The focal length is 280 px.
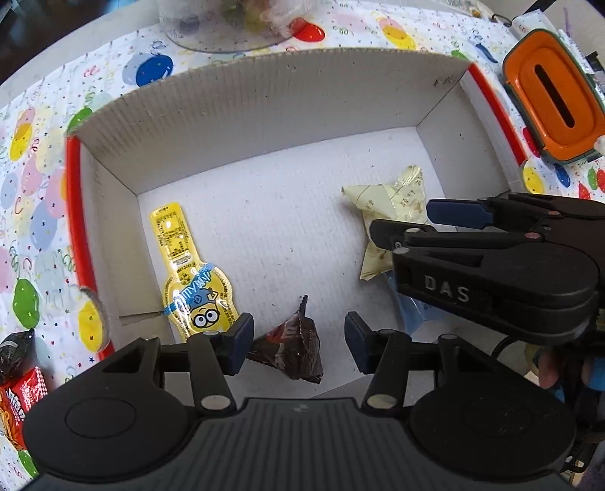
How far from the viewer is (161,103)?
127 mm

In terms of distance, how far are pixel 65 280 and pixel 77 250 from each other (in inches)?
5.58

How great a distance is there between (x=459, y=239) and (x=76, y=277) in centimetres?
16.7

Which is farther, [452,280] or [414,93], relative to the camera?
[414,93]

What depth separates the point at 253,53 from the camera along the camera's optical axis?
0.801 ft

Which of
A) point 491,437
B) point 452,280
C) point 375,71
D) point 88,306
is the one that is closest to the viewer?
point 491,437

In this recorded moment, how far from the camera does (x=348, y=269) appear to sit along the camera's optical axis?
8.84 inches

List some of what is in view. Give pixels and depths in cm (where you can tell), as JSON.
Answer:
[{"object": "cardboard box", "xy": [265, 113], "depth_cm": 17.3}, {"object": "desk", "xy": [34, 227]}, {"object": "brown packet", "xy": [293, 349], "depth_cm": 16.5}]

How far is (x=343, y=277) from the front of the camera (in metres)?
0.223

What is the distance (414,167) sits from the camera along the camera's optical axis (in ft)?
0.659

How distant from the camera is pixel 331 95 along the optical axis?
17.5cm

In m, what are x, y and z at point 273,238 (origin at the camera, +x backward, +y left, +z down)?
(-0.219, 0.020, -0.011)

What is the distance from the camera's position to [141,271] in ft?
0.574

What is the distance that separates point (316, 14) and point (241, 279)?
1.106 ft

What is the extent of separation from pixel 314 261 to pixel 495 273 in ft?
0.510

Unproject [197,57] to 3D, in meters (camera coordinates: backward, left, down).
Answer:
(-0.235, 0.108, -0.206)

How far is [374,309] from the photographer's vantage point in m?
0.223

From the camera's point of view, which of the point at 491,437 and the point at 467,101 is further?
the point at 467,101
